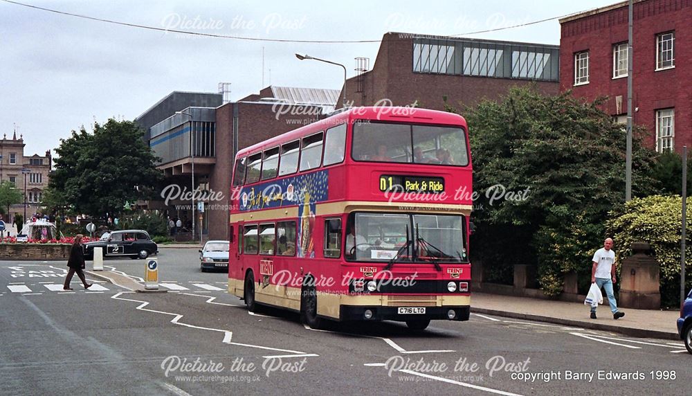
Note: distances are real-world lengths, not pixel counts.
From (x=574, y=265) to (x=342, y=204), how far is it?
1007 cm

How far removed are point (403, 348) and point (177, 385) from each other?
4.88 meters

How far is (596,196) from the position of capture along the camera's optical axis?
23.9 metres

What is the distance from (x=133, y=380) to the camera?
10.6 m

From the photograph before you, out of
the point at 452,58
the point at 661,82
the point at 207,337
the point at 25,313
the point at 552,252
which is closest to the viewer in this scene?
the point at 207,337

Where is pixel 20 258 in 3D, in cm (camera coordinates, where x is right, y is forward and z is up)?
(-1830, 5041, -340)

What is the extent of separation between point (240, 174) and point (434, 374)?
502 inches

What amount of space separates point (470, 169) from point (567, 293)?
364 inches

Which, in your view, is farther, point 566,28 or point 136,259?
point 136,259

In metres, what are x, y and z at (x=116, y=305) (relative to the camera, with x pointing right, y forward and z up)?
(-5.68, 22.22, -2.67)

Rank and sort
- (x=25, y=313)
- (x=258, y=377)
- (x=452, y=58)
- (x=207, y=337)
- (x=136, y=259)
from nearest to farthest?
(x=258, y=377), (x=207, y=337), (x=25, y=313), (x=136, y=259), (x=452, y=58)

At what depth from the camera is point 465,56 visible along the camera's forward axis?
75.0 meters

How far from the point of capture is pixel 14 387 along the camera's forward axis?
10.1 m

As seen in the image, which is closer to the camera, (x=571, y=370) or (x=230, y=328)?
(x=571, y=370)

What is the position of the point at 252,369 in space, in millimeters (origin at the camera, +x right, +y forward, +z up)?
(-1209, 11648, -2225)

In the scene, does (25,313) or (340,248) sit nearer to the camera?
(340,248)

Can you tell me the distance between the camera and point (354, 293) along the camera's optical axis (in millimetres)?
15625

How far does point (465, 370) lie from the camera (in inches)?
460

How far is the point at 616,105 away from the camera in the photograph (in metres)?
36.9

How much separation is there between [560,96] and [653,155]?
3233 millimetres

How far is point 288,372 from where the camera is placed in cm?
1137

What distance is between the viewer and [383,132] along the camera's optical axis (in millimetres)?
16219

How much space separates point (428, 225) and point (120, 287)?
16.3m
